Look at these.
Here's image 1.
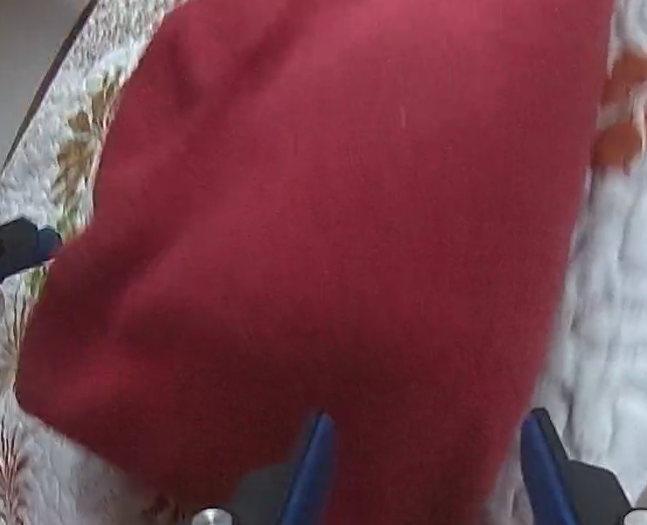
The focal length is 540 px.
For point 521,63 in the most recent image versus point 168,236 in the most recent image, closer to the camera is point 521,63 in the most recent image.
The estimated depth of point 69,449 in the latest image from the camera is 30 cm.
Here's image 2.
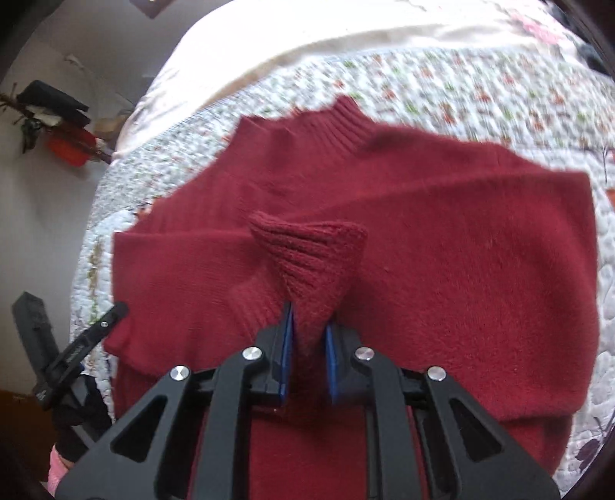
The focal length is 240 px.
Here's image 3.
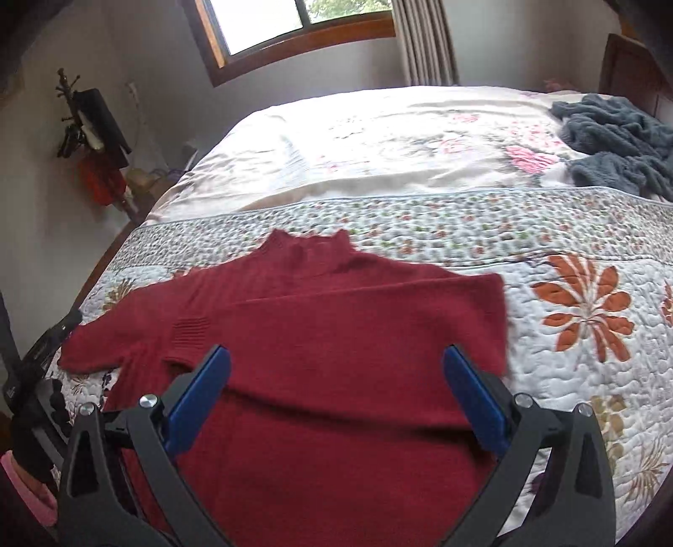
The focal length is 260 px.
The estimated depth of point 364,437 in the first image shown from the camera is 15 cm.
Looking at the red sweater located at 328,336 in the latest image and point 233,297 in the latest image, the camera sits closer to the red sweater located at 328,336 in the latest image.
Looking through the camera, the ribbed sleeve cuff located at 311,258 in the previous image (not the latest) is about 11 cm away.
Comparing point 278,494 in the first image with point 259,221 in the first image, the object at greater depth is point 259,221 in the first image.
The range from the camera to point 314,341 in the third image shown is 26 cm.
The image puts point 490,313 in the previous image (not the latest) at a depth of 10 cm.
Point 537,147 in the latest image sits 42 cm from the camera.
